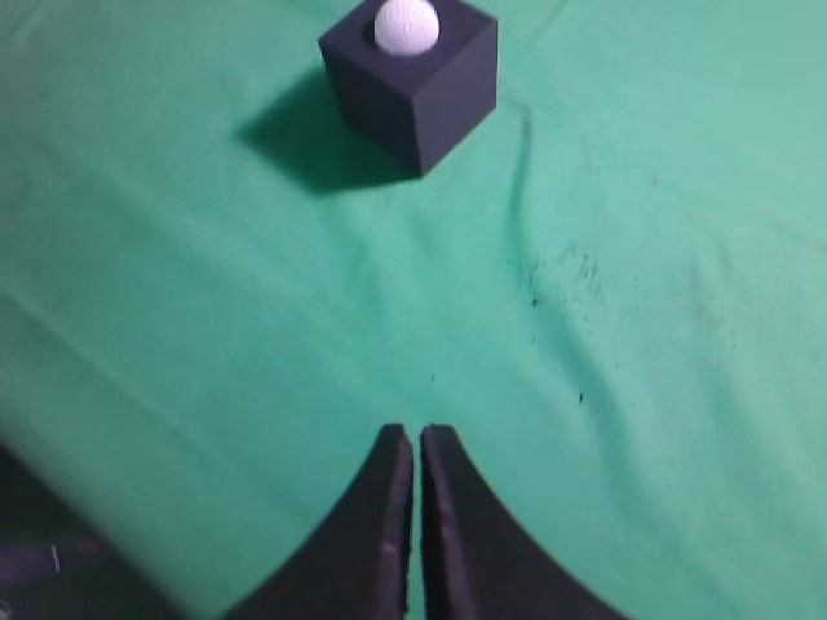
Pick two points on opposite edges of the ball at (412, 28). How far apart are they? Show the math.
Physical size ≈ 3.9 cm
Endpoints: (374, 28), (438, 28)
Size in pixels = 438 - 374 = 64 px
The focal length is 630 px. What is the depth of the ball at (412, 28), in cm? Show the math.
Depth = focal length * physical size / size in pixels = 630 * 3.9 / 64 = 38.4 cm
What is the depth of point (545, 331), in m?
0.386
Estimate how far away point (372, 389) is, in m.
0.380
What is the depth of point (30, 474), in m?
0.377
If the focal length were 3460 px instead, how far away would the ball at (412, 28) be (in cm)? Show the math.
Depth = focal length * physical size / size in pixels = 3460 * 3.9 / 64 = 210.8 cm
